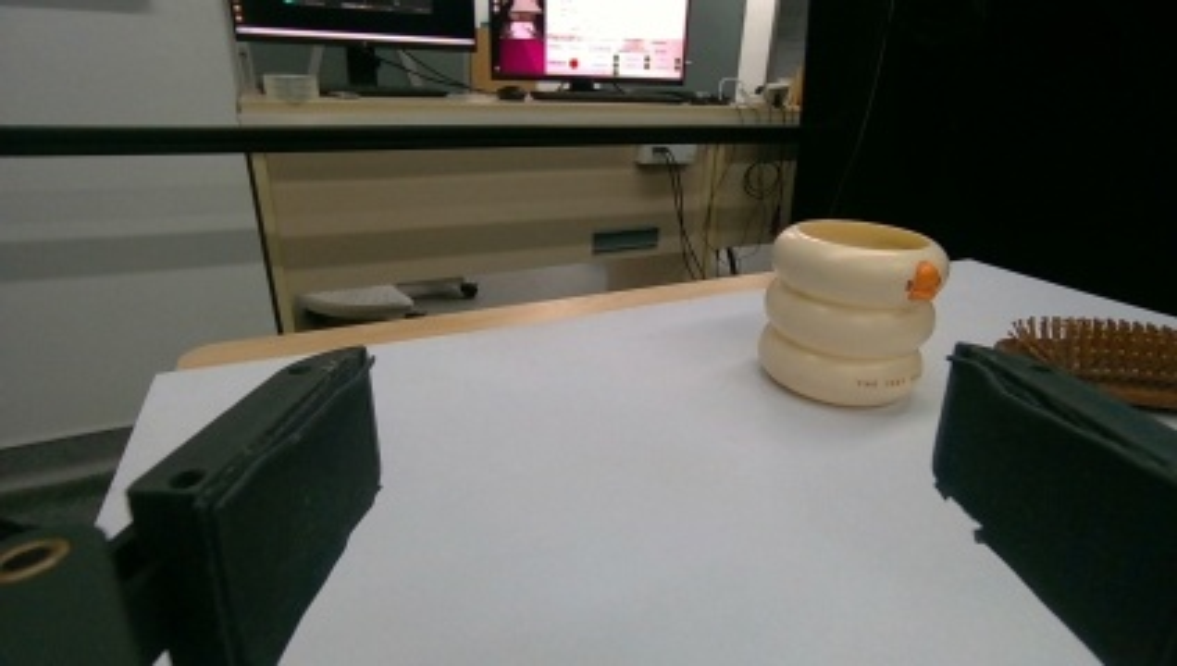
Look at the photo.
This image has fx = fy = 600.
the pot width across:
10.0 cm
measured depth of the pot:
34.8 cm
